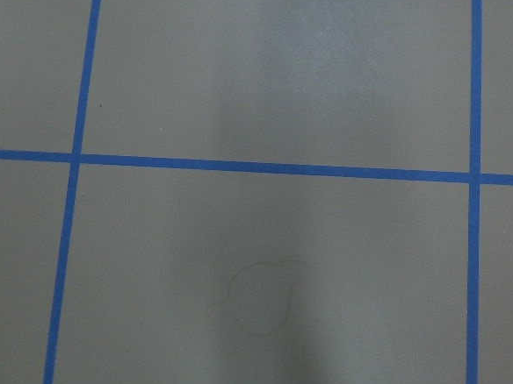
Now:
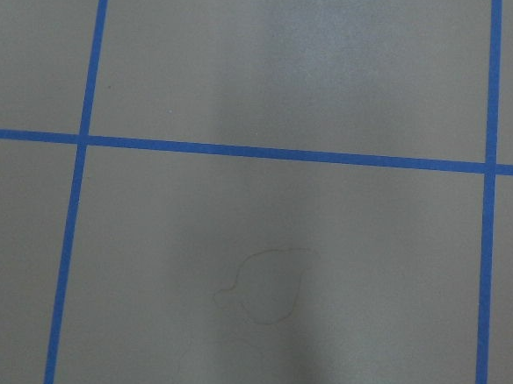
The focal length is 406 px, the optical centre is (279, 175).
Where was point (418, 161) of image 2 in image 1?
[404, 172]
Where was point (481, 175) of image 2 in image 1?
[466, 185]
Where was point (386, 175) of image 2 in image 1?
[373, 187]
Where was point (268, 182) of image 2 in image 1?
[258, 196]
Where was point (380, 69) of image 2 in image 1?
[365, 83]
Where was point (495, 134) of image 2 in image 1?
[479, 144]
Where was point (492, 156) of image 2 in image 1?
[476, 166]
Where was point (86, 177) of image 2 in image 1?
[79, 195]
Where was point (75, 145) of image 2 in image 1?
[67, 164]
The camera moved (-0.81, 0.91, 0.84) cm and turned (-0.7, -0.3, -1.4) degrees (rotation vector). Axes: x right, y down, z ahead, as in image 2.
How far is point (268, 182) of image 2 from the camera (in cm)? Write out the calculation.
Match in image 1: (258, 196)
Lens distortion: small
Corrected for the turn = (258, 196) rotated by (0.7, 0.3, 1.4) degrees = (260, 191)
Disparity in y = 191 - 182 = 9 px, too small to triangulate
Depth ≈ 40.4 cm
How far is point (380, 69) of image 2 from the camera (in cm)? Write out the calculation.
Match in image 1: (365, 83)
Lens distortion: small
Corrected for the turn = (365, 83) rotated by (0.7, 0.3, 1.4) degrees = (370, 80)
Disparity in y = 80 - 69 = 11 px
Pixels from centre = 80 - 175 = -95 px
Depth = (focal length · move down - pixels from centre · move ahead) / disparity = (406 · 0.91 - (-95) · 0.84) / 11 = (369.46 - (-79.8)) / 11 = 449.26 / 11 = 40.8 cm
